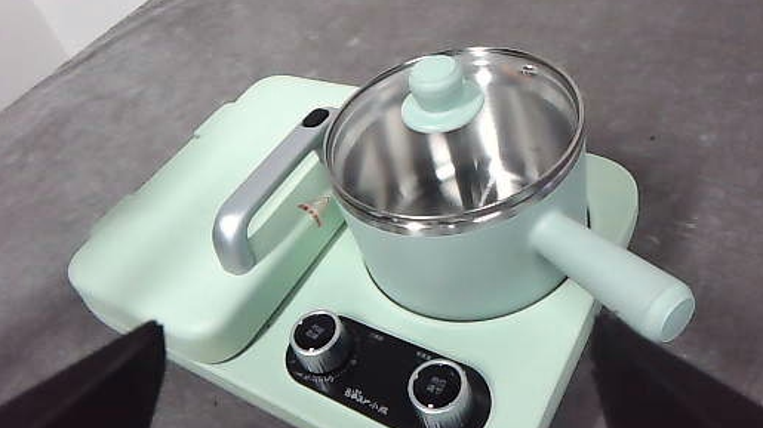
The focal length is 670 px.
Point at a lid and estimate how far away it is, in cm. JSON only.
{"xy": [460, 136], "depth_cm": 38.9}
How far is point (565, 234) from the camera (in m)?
0.35
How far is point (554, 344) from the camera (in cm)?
37.6
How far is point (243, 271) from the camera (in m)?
0.43
